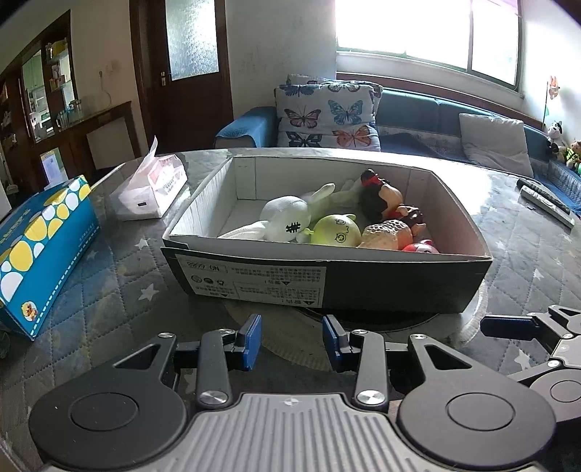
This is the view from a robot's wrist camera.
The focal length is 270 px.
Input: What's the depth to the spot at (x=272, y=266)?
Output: 19.5 cm.
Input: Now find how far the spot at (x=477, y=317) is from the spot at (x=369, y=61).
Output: 249.7 cm.
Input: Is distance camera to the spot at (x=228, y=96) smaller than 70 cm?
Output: No.
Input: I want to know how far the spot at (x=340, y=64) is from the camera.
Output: 193.5 cm.
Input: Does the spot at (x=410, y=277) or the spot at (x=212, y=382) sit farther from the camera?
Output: The spot at (x=410, y=277).
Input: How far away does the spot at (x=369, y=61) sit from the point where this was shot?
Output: 188.2 cm.
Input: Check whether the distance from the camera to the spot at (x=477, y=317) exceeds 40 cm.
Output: No.
